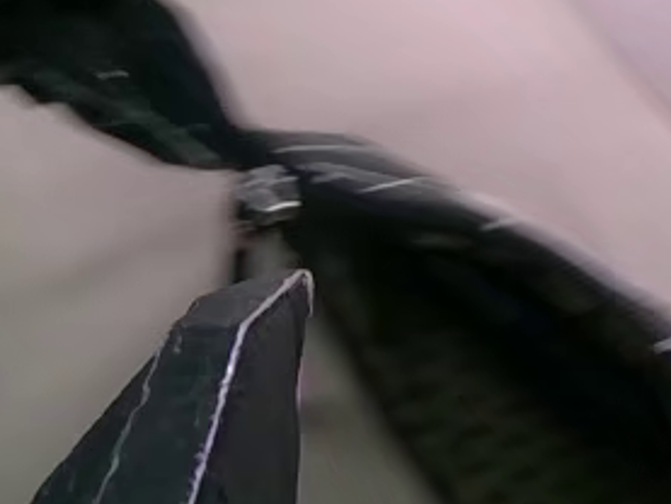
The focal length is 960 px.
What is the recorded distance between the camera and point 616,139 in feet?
1.078

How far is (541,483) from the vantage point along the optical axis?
0.708ft

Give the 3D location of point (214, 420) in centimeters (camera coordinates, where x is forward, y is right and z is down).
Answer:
(7.1, -0.8, 1.2)

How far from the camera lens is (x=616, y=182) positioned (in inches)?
12.42

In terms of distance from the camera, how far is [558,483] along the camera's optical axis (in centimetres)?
21.4

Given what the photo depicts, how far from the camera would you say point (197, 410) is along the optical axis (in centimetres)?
7.1

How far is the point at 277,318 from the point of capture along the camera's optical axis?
0.087 m

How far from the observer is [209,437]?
0.069 m

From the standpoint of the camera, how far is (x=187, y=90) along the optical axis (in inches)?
9.22

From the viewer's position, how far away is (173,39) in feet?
0.785
